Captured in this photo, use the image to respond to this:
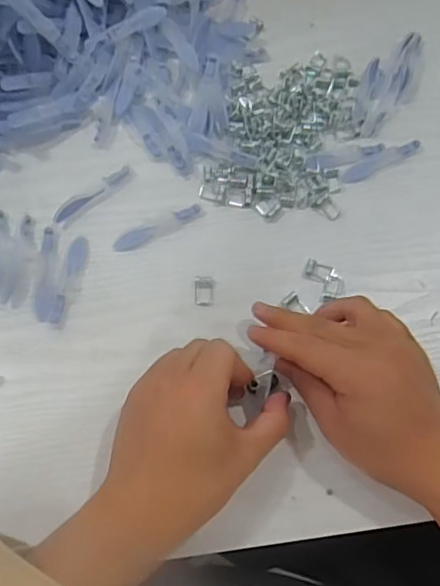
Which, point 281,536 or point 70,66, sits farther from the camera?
point 70,66

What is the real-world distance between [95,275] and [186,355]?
4.96 inches

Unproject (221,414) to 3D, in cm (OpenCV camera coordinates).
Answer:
(0.1, 7.5, 34.1)

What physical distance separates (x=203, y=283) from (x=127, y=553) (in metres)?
0.21

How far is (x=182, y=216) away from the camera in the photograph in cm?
46.4

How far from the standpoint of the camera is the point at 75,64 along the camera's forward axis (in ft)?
1.60

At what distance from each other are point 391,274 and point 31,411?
0.30 metres

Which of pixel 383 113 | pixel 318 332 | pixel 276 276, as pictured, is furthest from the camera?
pixel 383 113

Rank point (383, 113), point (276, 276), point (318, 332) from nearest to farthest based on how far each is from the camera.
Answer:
point (318, 332)
point (276, 276)
point (383, 113)

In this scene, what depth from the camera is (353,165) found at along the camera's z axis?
482mm

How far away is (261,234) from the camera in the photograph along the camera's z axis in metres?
0.47

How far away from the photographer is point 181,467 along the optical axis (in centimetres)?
33.0

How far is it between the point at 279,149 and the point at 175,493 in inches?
11.78

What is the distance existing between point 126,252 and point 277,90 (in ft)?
0.66

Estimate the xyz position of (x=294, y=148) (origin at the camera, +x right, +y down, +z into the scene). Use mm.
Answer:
(64, -124, 486)

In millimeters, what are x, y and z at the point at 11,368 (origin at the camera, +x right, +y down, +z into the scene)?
(-158, 58, 421)

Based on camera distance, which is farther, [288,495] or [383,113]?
[383,113]

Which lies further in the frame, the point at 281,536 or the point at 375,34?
the point at 375,34

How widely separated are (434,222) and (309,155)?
0.12 metres

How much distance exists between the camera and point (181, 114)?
1.626ft

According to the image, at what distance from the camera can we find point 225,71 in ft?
1.69

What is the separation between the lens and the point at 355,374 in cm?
35.3

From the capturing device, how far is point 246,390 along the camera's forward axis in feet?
1.34
